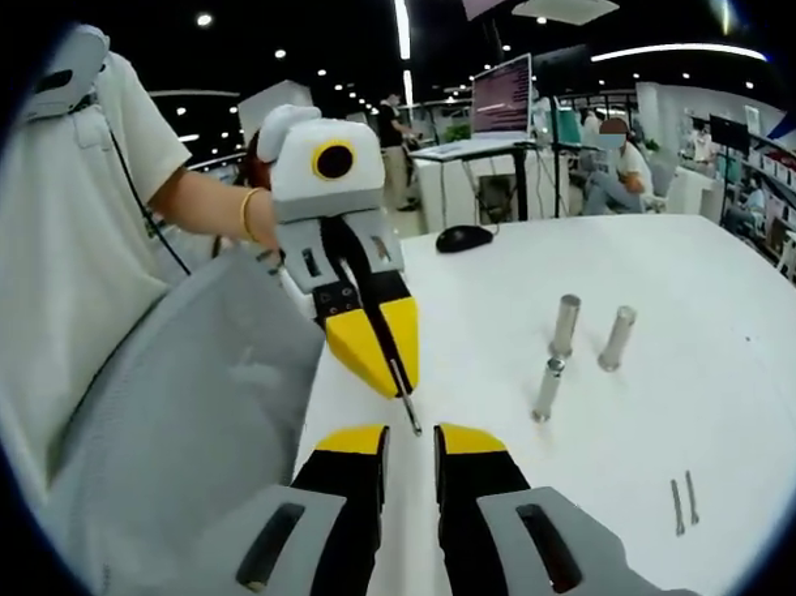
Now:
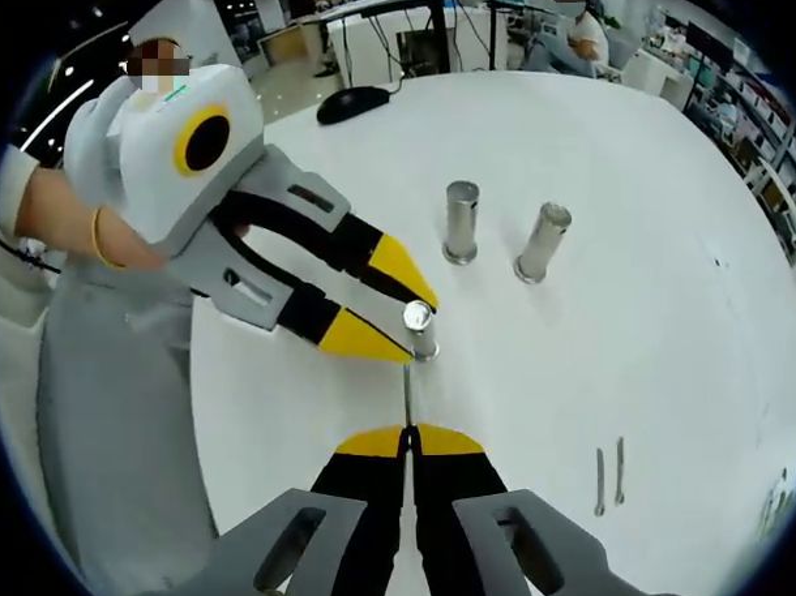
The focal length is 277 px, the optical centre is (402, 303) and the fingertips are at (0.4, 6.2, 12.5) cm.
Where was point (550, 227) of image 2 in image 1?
[622, 324]
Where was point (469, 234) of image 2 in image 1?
[568, 336]
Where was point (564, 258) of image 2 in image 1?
[631, 354]
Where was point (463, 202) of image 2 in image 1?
[572, 307]
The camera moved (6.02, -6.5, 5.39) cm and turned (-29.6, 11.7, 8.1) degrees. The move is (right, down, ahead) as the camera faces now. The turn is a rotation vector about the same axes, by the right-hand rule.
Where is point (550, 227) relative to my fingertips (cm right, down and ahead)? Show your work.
Same point in image 1: (622, 324)
Lens distortion: too large to triangulate
Depth: about 13.7 cm
Right of the camera: about 8.4 cm
Down from the camera: about -4.3 cm
From the fingertips = (right, down, depth) - fingertips = (8.4, -4.3, 13.7) - (0.4, 6.2, 12.5) = (8.0, -10.5, 1.2) cm
If I closed now, would that point be between the fingertips? no
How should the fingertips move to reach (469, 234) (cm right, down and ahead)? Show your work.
Same point in image 1: (568, 336)
Lens distortion: too large to triangulate
Depth: about 17.5 cm
Right of the camera: about 4.4 cm
Down from the camera: about -4.6 cm
From the fingertips = (right, down, depth) - fingertips = (4.4, -4.6, 17.5) - (0.4, 6.2, 12.5) = (4.0, -10.8, 5.0) cm
If I closed now, would that point be between the fingertips? no
